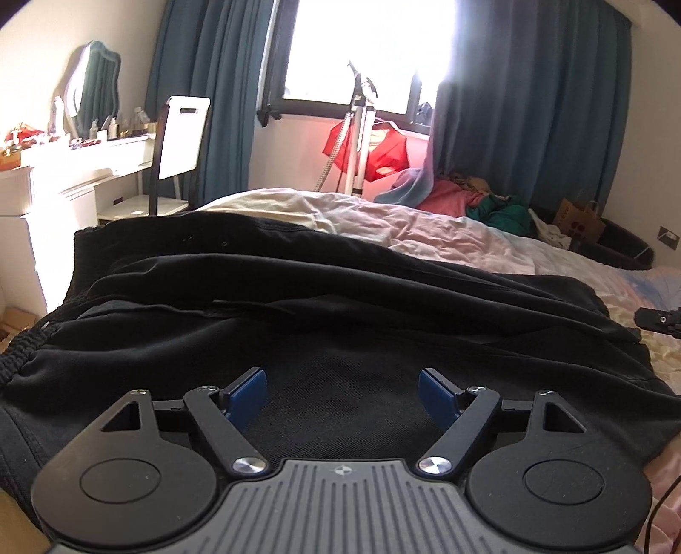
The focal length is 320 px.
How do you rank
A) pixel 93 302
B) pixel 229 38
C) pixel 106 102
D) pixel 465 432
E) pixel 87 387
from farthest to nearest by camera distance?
pixel 229 38
pixel 106 102
pixel 93 302
pixel 87 387
pixel 465 432

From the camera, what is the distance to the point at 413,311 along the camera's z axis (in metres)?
0.346

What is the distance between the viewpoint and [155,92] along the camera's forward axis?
1.428m

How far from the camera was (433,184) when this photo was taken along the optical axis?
1.496 m

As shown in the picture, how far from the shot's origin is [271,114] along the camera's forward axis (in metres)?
1.620

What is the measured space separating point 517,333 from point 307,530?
15.15 inches

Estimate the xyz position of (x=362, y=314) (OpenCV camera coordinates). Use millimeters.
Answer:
(19, 16, 324)

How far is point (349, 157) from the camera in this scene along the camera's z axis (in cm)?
123.7

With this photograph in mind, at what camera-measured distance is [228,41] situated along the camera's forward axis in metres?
1.300

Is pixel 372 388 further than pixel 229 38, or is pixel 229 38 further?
pixel 229 38

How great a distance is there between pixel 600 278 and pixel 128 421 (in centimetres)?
105.9

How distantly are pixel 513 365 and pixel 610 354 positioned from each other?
0.246 meters

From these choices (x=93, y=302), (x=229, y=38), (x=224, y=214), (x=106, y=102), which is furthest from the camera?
(x=229, y=38)

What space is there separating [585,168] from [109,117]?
9.548ft

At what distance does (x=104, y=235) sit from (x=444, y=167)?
1570 millimetres

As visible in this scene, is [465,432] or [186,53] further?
[186,53]

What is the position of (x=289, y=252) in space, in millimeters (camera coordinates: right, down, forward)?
(-70, -59, 406)

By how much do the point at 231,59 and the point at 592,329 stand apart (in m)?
2.015

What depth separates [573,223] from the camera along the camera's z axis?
60.35 inches

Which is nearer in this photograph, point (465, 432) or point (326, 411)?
point (465, 432)

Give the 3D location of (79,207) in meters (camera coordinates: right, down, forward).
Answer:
(-0.978, -0.335, 0.838)

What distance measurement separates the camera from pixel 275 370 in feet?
0.844

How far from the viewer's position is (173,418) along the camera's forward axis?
0.273ft
